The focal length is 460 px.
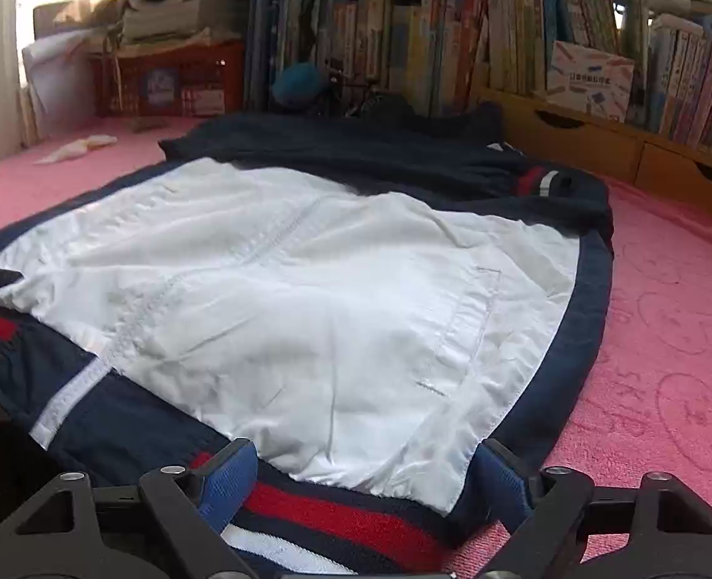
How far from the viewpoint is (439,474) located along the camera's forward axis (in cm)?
13.5

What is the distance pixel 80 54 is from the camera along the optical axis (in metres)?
0.710

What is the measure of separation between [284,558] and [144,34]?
2.667ft

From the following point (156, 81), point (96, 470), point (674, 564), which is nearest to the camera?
point (674, 564)

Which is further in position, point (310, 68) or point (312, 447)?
point (310, 68)

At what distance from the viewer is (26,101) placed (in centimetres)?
63.5

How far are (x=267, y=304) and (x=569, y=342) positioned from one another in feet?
0.487

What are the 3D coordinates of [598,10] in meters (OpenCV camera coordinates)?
(0.344, -0.419, 0.518)

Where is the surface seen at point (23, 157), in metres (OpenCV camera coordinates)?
(-0.554, -0.237, 0.607)

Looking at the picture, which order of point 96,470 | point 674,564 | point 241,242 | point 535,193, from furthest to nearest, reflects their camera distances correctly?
point 535,193, point 241,242, point 96,470, point 674,564

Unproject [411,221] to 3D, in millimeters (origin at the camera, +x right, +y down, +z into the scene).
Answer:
(40, -50, 335)

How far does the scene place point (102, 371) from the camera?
0.627 ft

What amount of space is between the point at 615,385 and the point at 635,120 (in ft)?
1.628

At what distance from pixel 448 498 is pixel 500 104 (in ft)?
1.914

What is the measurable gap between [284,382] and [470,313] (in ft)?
0.361

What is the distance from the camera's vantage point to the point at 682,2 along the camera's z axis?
43.1 centimetres

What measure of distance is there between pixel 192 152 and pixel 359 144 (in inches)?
7.14

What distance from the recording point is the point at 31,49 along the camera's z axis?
60.1cm

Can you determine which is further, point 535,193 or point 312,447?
point 535,193

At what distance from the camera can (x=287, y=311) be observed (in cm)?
20.6

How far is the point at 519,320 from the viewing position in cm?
23.5

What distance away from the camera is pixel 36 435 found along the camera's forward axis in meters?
0.165
